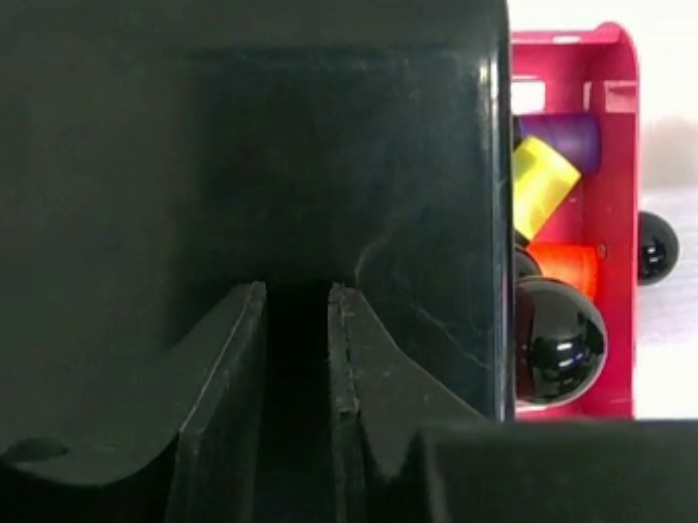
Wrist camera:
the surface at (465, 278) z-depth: 15 centimeters
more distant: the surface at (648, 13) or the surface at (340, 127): The surface at (648, 13)
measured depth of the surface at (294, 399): 15 centimeters
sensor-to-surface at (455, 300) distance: 15 centimeters
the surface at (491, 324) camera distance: 15 centimeters
